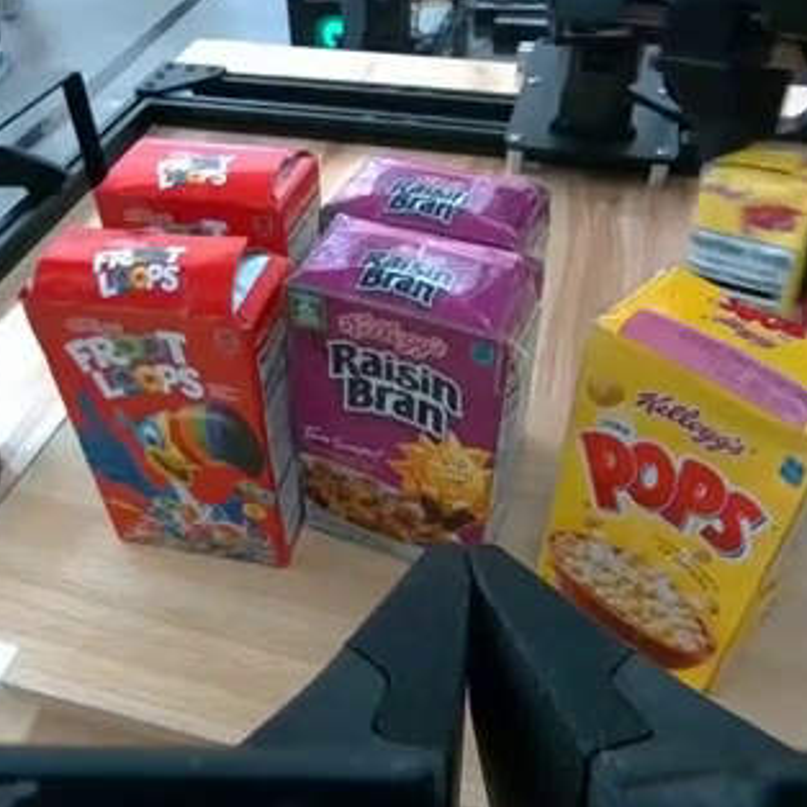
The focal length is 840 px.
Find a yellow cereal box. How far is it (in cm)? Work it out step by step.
Location: (731, 404)
Edge pixels: (570, 416), (805, 533)
Size in pixels = √((805 − 570)² + (533 − 416)²) = 263 px
Physical size ≈ 7.5 cm
Distance from the camera = focal length × physical size / size in pixels = 840 × 7.5 / 263 = 24.0 cm
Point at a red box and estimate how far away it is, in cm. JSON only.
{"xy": [152, 307], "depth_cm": 25.0}
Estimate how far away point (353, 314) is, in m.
0.255
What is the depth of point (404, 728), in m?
0.060
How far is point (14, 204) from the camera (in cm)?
57.9
